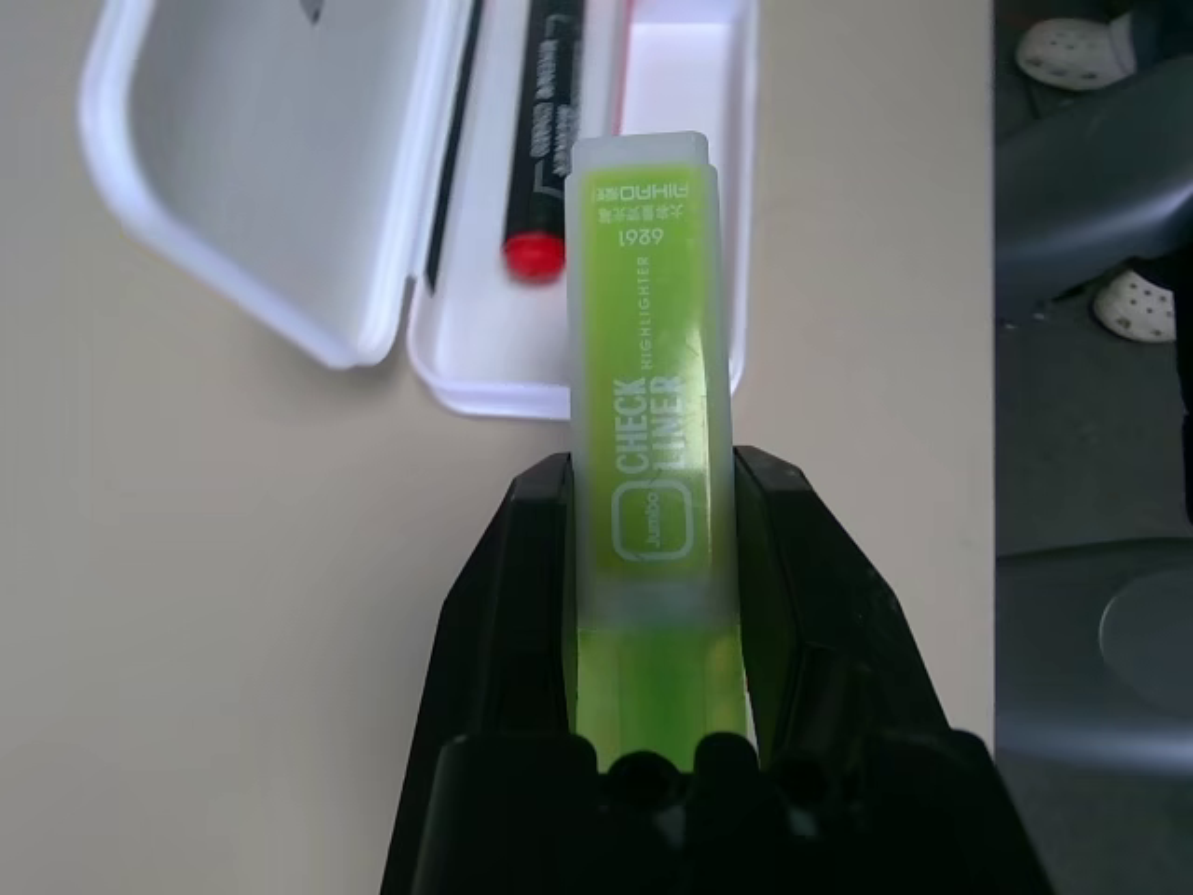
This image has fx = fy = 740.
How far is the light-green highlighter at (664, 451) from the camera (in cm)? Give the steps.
Physical size ~ 2.4 cm
Edges: (573, 453), (731, 450)
Size in the image = sqrt((731 - 573)**2 + (453 - 450)**2) = 158 px
Distance = focal length * physical size / size in the image = 740 * 2.4 / 158 = 11.2 cm
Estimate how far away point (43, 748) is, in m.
0.169
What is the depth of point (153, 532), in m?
0.184
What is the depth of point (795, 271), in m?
0.200
